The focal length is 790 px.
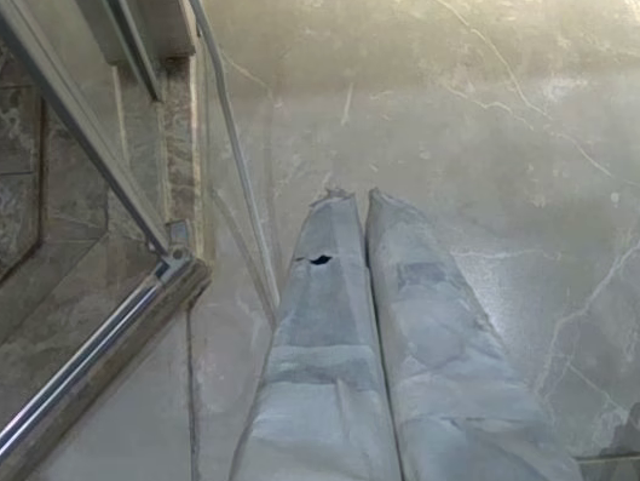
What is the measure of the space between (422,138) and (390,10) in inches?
4.79

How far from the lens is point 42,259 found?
578 millimetres

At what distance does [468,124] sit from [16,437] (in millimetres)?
430

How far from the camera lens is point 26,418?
0.529 meters

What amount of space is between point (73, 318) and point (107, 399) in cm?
6.7

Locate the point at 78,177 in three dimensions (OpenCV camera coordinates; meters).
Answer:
(-0.194, -0.049, 0.605)

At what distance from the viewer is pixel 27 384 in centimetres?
53.8

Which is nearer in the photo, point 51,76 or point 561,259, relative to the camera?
point 51,76

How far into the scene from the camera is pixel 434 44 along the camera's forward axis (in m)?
0.680

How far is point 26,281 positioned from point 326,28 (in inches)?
12.82

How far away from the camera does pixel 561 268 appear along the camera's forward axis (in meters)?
0.636

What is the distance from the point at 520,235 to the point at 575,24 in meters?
0.204

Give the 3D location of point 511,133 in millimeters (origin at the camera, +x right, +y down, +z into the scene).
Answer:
(156, -89, 664)

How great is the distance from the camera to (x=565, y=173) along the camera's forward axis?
2.163 feet

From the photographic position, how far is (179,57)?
0.616 meters

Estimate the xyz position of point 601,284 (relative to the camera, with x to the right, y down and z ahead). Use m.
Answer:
(0.223, 0.035, 0.636)

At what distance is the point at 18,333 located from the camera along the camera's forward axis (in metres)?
0.552

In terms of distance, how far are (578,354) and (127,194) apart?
38.3 centimetres

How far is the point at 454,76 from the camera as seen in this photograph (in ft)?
2.211
